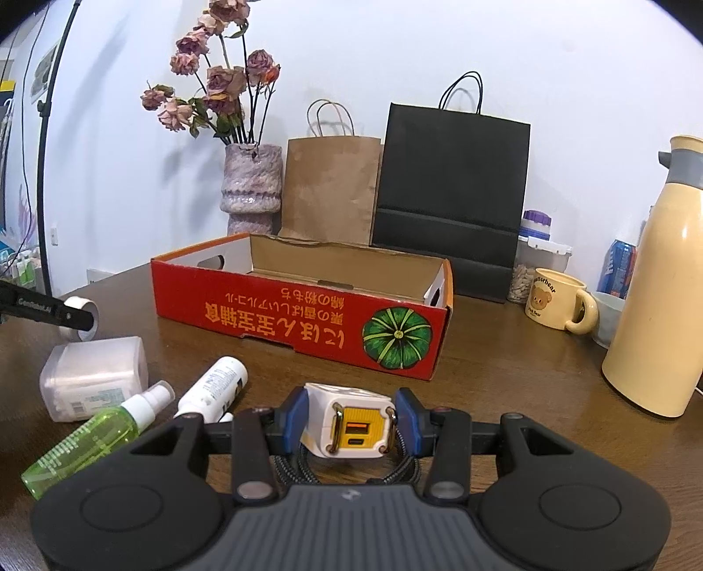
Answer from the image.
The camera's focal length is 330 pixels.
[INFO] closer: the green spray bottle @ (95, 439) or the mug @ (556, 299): the green spray bottle
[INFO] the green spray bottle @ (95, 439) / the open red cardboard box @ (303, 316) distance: 202 millimeters
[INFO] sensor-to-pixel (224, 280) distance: 299 millimeters
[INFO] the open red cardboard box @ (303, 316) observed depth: 292 millimeters
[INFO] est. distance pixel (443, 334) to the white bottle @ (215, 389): 183 millimeters
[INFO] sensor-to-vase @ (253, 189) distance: 594 millimeters
